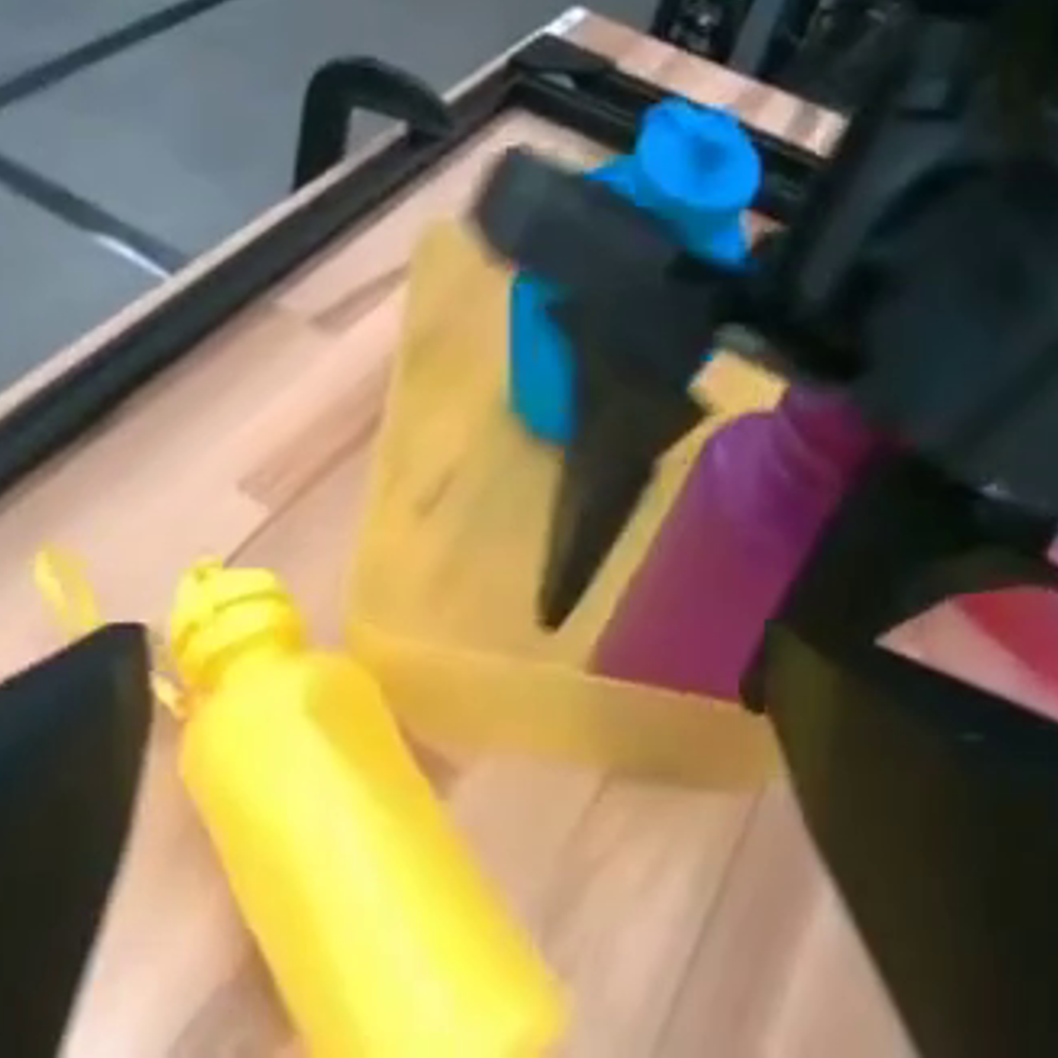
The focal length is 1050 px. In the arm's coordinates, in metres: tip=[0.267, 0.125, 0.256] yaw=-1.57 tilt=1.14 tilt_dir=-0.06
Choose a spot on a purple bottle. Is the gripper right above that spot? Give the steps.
Purple bottle: at (782, 459)
Where the gripper would land: below the picture
Offset right in the picture ≈ 0.122 m
Offset up in the picture ≈ 0.161 m
Picture right, in the arm's axes = (cos(yaw), sin(yaw)) = (cos(-1.57), sin(-1.57)) = (0.001, -1.000)
Picture up, in the arm's axes = (-sin(yaw), cos(yaw)) = (1.000, 0.001)
Move = offset right × picture right + offset up × picture up = 0.122 × (0.001, -1.000) + 0.161 × (1.000, 0.001) = (0.161, -0.122) m
Goal = tip + move = (0.267, 0.125) + (0.161, -0.122) = (0.428, 0.003) m
Distance to move = √(0.161² + (-0.122)²) = 0.202 m
Lined up (within 0.02 m)? 0.202 ≥ 0.02, so no
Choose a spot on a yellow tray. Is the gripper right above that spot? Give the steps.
Yellow tray: at (495, 688)
Where the gripper would land: below the picture
Offset right in the picture ≈ 0.056 m
Offset up in the picture ≈ 0.145 m
Picture right, in the arm's axes = (cos(yaw), sin(yaw)) = (cos(-1.57), sin(-1.57)) = (0.001, -1.000)
Picture up, in the arm's axes = (-sin(yaw), cos(yaw)) = (1.000, 0.001)
Move = offset right × picture right + offset up × picture up = 0.056 × (0.001, -1.000) + 0.145 × (1.000, 0.001) = (0.145, -0.056) m
Goal = tip + move = (0.267, 0.125) + (0.145, -0.056) = (0.412, 0.069) m
Distance to move = √(0.145² + (-0.056)²) = 0.155 m
Lined up (within 0.02 m)? 0.155 ≥ 0.02, so no
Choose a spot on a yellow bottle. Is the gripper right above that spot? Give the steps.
Yellow bottle: at (411, 972)
Where the gripper would land: below the picture
Offset right in the picture ≈ 0.022 m
Offset up in the picture ≈ 0.041 m
Picture right, in the arm's axes = (cos(yaw), sin(yaw)) = (cos(-1.57), sin(-1.57)) = (0.001, -1.000)
Picture up, in the arm's axes = (-sin(yaw), cos(yaw)) = (1.000, 0.001)
Move = offset right × picture right + offset up × picture up = 0.022 × (0.001, -1.000) + 0.041 × (1.000, 0.001) = (0.041, -0.022) m
Goal = tip + move = (0.267, 0.125) + (0.041, -0.022) = (0.308, 0.103) m
Distance to move = √(0.041² + (-0.022)²) = 0.047 m
Lined up (within 0.02 m)? 0.047 ≥ 0.02, so no
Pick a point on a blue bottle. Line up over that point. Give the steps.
Blue bottle: at (688, 172)
Where the gripper would land: below the picture
Offset right in the picture ≈ 0.113 m
Offset up in the picture ≈ 0.288 m
Picture right, in the arm's axes = (cos(yaw), sin(yaw)) = (cos(-1.57), sin(-1.57)) = (0.001, -1.000)
Picture up, in the arm's axes = (-sin(yaw), cos(yaw)) = (1.000, 0.001)
Move = offset right × picture right + offset up × picture up = 0.113 × (0.001, -1.000) + 0.288 × (1.000, 0.001) = (0.288, -0.113) m
Goal = tip + move = (0.267, 0.125) + (0.288, -0.113) = (0.555, 0.012) m
Distance to move = √(0.288² + (-0.113)²) = 0.309 m
Lined up before moving (within 0.02 m)? 0.309 ≥ 0.02, so no
